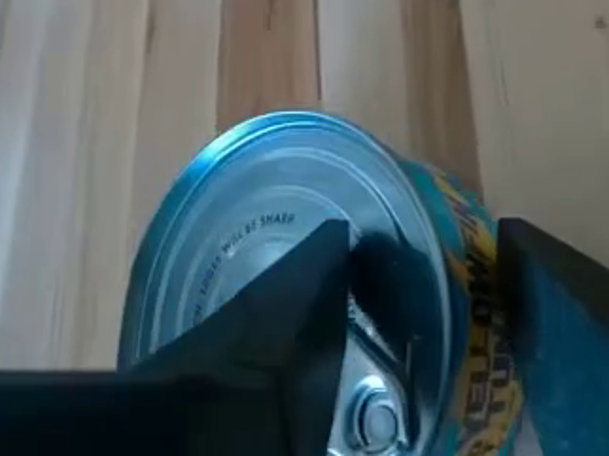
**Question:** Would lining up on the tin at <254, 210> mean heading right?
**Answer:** No.

